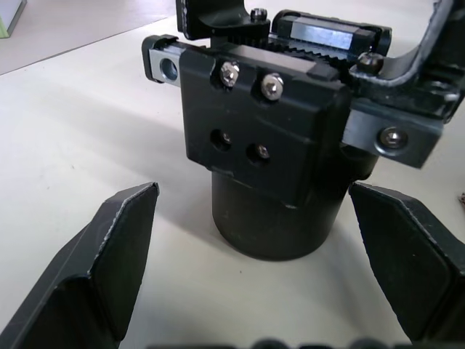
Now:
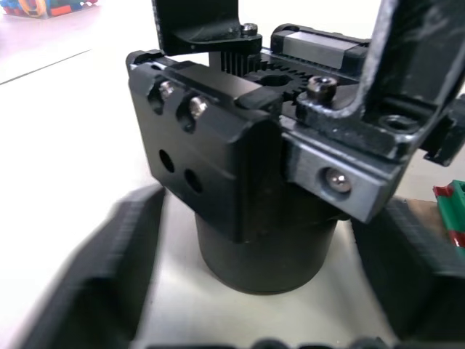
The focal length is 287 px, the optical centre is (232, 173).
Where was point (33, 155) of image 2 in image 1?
[100, 136]
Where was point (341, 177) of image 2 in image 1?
moved
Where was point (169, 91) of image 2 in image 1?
moved
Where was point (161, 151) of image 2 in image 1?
on the gripper
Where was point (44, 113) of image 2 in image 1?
[98, 96]
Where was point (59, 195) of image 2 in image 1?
[137, 175]
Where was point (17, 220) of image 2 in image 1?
[103, 197]
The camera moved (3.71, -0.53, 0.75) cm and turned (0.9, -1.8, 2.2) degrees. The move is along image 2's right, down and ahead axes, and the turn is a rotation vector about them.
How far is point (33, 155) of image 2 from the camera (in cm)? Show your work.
In image 1: (100, 136)
Lens distortion: small
Corrected for the turn = (100, 136) rotated by (-0.9, 1.8, -2.2) degrees = (110, 146)
Parallax in x = 110 − 33 = 77 px
Pixels from centre = 110 − 232 = -122 px
Depth = (focal length × move right − pixels from centre × move ahead) ÷ parallax = (287 × 3.71 − (-122) × 0.75) ÷ 77 = (1064.77 − (-91.5)) ÷ 77 = 1156.27 ÷ 77 = 15.0 cm
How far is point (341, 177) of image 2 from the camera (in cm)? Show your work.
In image 1: it moved, so can't triangulate
Estimated depth ≈ 5.2 cm
